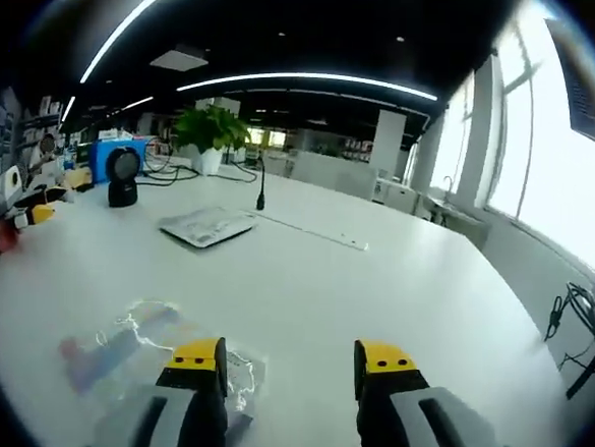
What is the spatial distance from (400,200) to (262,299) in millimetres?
2719

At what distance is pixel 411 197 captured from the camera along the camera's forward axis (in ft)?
7.93

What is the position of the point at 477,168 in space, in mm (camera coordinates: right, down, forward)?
(1700, -563, 1472)

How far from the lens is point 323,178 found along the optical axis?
1.08m

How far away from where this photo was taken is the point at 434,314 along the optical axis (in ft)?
0.79

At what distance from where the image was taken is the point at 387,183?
8.970 feet

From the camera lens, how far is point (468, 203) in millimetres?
1565

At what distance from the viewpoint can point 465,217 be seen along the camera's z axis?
114.9 centimetres

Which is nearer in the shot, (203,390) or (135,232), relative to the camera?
(203,390)

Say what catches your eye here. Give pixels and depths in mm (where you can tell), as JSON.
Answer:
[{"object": "thin black stalk", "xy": [260, 196], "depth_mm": 494}, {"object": "black scanner", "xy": [122, 177], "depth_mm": 363}, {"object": "white table", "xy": [368, 292], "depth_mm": 271}, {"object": "blue box", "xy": [102, 160]}, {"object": "potted plant", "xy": [205, 129], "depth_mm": 769}]

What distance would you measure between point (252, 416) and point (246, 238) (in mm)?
281

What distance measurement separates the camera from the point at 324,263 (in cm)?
32.9

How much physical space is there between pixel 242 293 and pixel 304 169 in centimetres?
97.8

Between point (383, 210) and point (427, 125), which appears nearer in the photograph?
point (383, 210)

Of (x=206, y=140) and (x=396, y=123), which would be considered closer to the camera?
(x=206, y=140)

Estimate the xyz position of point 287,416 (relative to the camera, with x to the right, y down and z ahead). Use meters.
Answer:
(-0.007, 0.131, 0.103)

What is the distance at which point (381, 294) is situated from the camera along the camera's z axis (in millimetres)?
271

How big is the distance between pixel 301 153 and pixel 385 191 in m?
1.97
